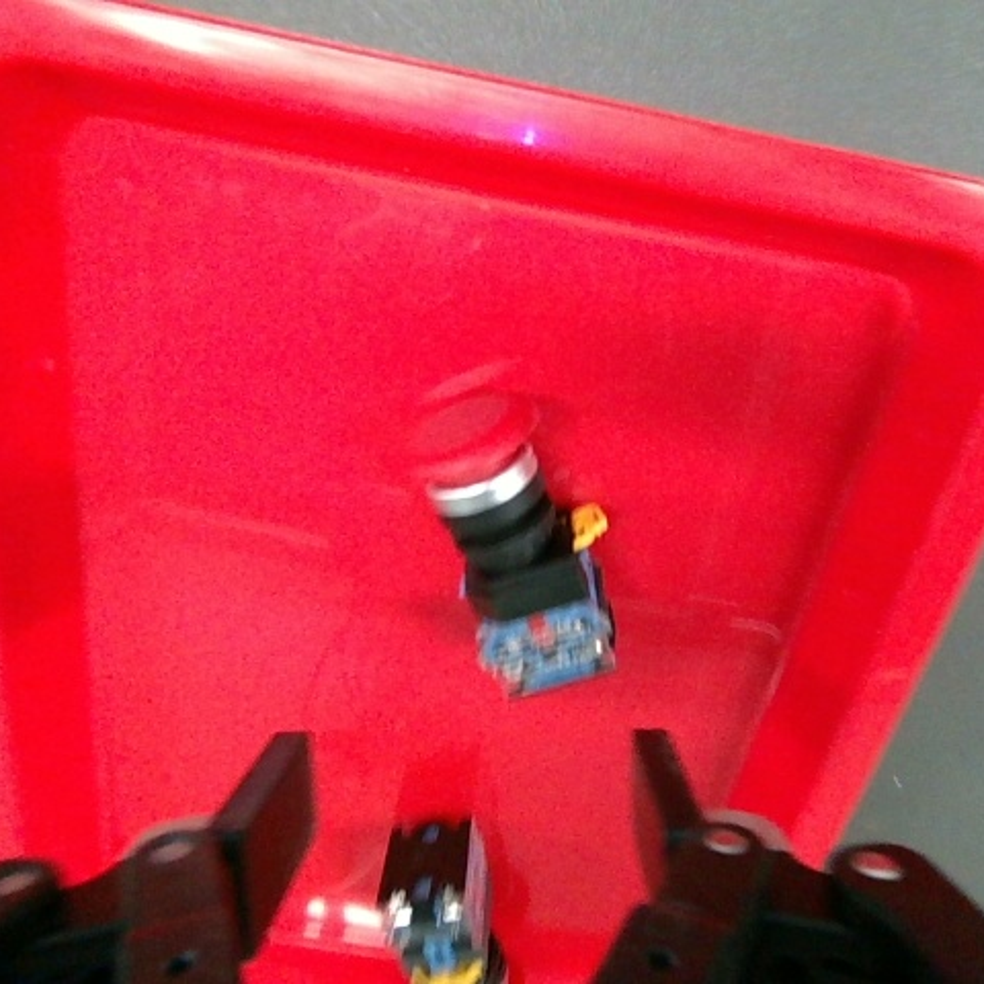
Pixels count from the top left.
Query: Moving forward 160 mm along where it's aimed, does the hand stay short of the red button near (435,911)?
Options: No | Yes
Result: No
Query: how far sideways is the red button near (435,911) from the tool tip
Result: 1.8 cm to the left.
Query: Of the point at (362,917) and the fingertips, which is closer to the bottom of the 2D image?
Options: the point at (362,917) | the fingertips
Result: the point at (362,917)
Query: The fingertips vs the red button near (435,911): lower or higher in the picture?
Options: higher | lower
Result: higher
